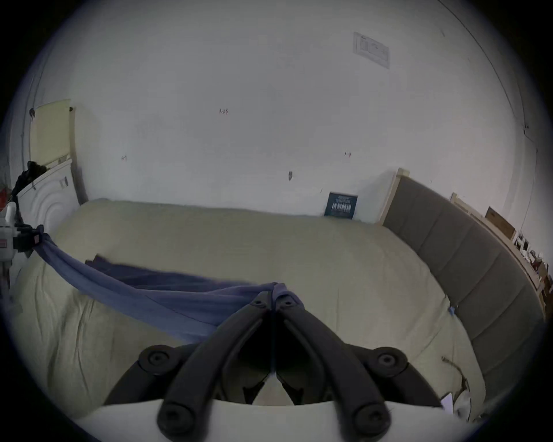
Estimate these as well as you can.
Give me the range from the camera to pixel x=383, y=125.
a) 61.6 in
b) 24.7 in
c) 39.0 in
b) 24.7 in
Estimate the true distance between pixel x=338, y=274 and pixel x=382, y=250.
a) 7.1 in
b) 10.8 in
b) 10.8 in
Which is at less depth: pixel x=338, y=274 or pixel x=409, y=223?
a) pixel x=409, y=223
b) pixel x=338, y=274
b) pixel x=338, y=274
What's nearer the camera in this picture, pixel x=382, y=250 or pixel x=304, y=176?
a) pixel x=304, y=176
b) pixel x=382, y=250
b) pixel x=382, y=250
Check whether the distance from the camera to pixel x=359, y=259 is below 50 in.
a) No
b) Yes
b) Yes
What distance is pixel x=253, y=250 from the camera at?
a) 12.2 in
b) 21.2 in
b) 21.2 in
